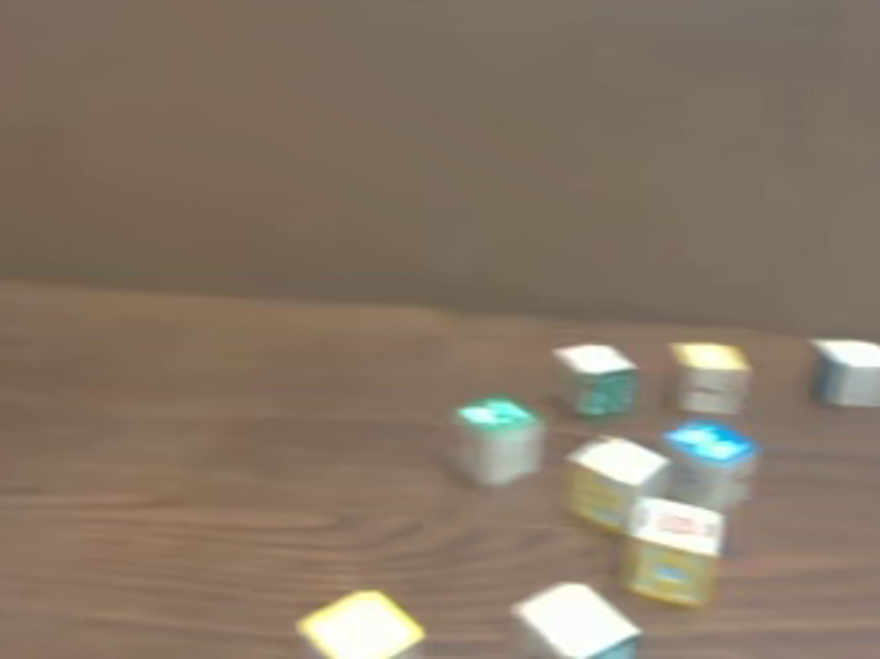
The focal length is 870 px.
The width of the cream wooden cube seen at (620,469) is 3.6 centimetres.
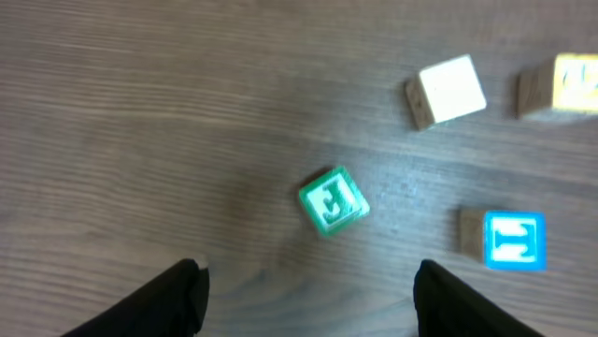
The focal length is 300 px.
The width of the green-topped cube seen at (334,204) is 3.1 centimetres.
